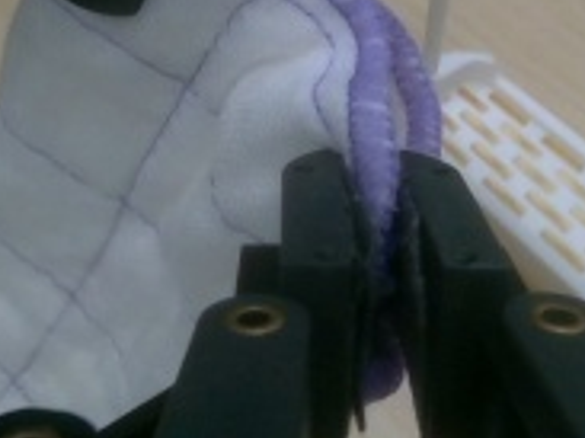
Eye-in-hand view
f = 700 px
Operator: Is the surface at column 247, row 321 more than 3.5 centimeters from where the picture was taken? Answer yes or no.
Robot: Yes
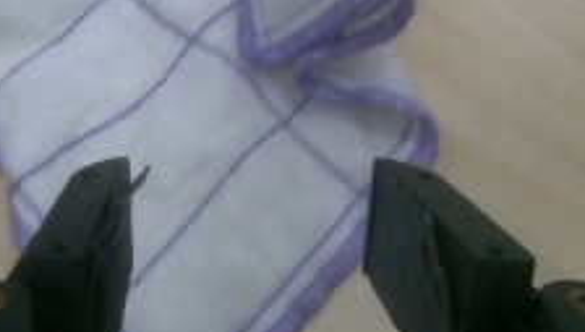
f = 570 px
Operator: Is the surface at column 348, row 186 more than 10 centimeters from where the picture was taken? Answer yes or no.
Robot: Yes
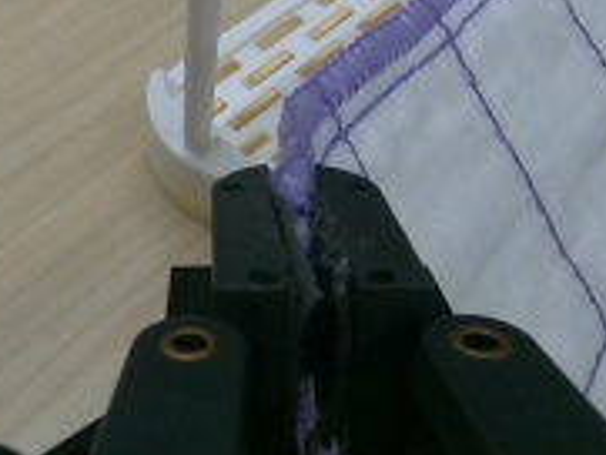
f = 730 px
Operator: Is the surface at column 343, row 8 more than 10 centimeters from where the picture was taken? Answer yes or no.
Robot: Yes
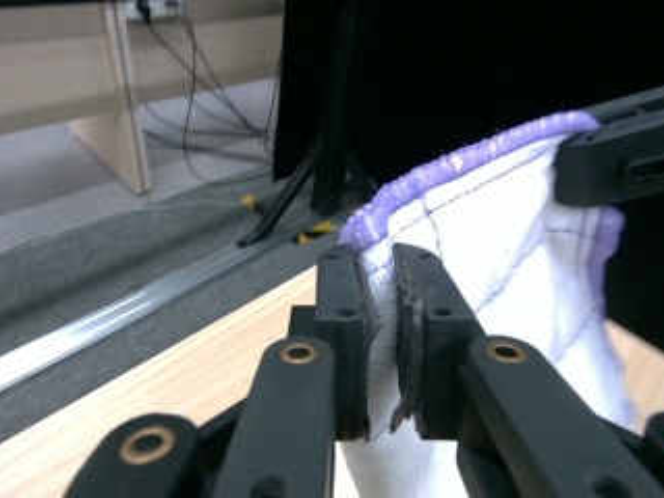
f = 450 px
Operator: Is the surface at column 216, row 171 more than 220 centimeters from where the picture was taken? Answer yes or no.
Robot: No
